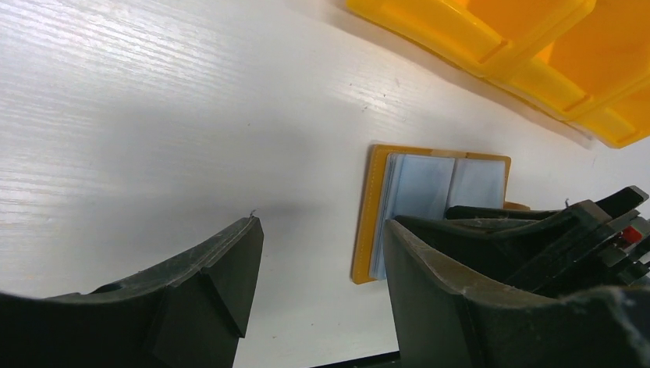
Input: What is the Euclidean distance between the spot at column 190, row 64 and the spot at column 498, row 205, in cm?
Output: 27.1 cm.
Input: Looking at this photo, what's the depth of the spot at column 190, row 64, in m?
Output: 0.170 m.
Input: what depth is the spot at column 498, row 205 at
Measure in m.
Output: 0.301 m.
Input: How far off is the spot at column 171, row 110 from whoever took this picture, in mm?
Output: 170 mm.
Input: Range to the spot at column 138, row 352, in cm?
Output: 6.1 cm.
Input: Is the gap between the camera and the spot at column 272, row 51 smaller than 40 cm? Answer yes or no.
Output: Yes.
